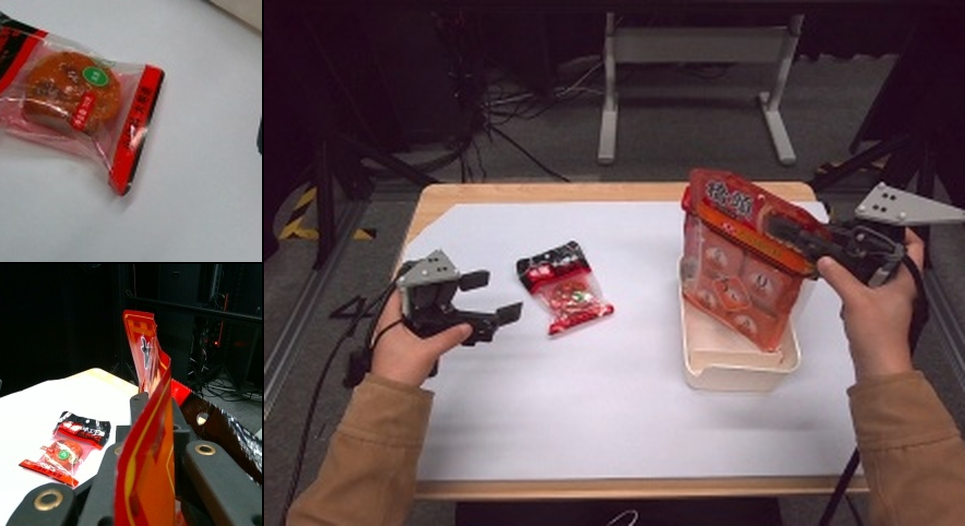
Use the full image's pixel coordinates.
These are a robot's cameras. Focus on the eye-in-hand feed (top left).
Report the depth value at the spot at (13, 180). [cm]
21.1 centimeters
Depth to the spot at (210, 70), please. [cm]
30.4 centimeters
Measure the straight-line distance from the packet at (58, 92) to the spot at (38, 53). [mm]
44 millimeters
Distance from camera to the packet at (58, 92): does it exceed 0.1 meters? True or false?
True
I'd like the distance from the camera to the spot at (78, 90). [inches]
9.2 inches
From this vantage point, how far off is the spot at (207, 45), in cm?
32.2 centimeters
